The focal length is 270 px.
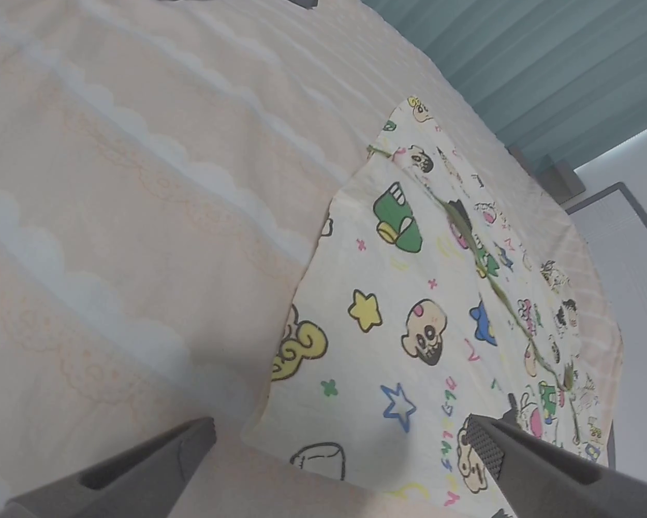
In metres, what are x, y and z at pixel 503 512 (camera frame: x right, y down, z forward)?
(0.135, 0.188, 0.121)

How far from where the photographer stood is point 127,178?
0.339ft

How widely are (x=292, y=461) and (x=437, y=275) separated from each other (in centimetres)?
15.1

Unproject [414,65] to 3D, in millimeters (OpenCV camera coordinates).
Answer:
(244, -552, 649)

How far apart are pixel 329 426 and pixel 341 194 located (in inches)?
5.21

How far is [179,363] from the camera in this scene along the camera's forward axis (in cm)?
8.3

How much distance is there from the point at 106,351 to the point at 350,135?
0.725 feet

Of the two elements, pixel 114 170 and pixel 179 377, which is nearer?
pixel 179 377

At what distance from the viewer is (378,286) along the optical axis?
145 millimetres

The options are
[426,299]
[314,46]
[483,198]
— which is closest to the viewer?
[426,299]

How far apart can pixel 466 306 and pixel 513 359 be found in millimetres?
95

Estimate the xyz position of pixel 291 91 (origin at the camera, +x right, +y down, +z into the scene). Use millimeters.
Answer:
(-27, -139, 206)

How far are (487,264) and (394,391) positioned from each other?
216 mm

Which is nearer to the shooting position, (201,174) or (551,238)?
(201,174)

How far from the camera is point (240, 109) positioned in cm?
16.1

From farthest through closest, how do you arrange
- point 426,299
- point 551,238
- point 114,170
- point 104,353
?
1. point 551,238
2. point 426,299
3. point 114,170
4. point 104,353

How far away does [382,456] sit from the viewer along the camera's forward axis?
0.102 meters

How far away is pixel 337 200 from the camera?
0.166m

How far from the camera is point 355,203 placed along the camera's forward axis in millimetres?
171

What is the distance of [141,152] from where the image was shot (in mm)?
113

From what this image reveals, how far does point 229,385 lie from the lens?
0.088m

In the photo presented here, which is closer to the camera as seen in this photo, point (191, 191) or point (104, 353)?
point (104, 353)

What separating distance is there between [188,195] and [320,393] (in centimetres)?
10.5
